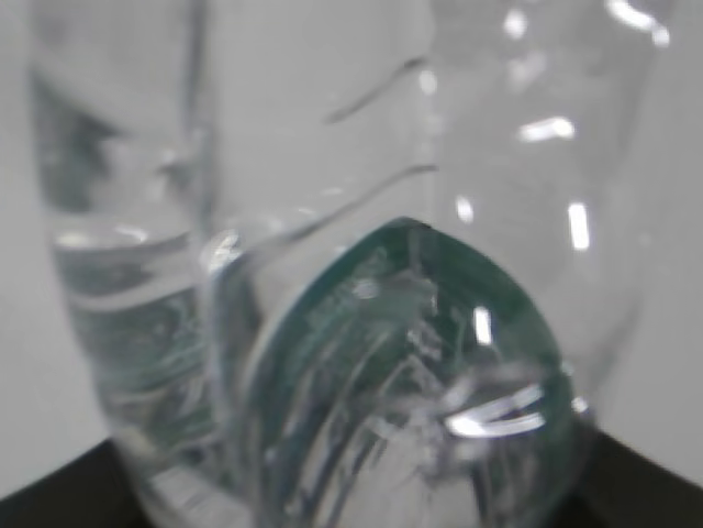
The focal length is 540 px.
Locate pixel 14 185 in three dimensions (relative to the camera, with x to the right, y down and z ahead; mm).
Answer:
(-190, -33, 304)

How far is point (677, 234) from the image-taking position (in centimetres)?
27.9

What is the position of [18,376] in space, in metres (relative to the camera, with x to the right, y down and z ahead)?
(-0.196, 0.077, 0.317)

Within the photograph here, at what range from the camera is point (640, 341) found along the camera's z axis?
278mm

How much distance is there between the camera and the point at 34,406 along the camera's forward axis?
329 millimetres

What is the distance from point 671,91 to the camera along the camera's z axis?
30.0cm

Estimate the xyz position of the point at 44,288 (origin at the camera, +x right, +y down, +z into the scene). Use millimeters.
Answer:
(-187, 27, 329)

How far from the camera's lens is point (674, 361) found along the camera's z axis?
0.270m

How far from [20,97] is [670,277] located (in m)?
0.362

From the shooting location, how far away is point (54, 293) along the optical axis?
337 millimetres

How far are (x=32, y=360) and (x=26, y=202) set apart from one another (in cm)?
9.4

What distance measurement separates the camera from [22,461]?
0.322m

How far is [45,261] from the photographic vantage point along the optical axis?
32.8cm

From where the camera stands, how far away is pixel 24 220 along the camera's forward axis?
0.312 m
